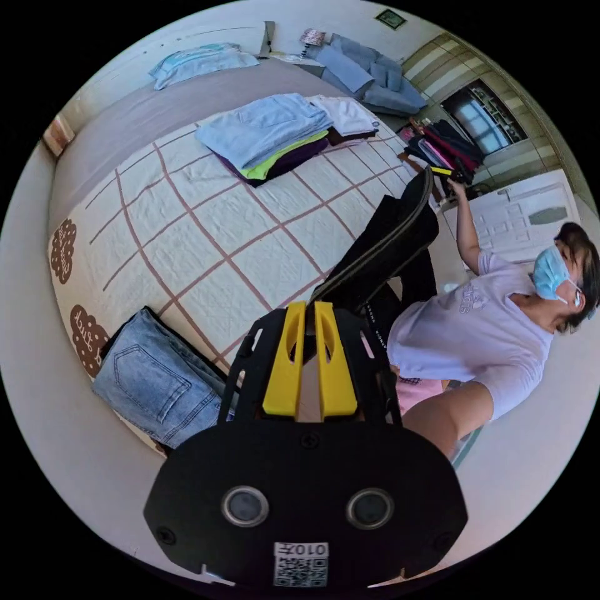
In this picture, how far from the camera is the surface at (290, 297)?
632 mm
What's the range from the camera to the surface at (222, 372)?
543 mm
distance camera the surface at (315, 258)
670 mm
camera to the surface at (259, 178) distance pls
547 mm
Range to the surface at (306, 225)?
666 mm
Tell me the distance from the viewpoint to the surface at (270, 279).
614 mm
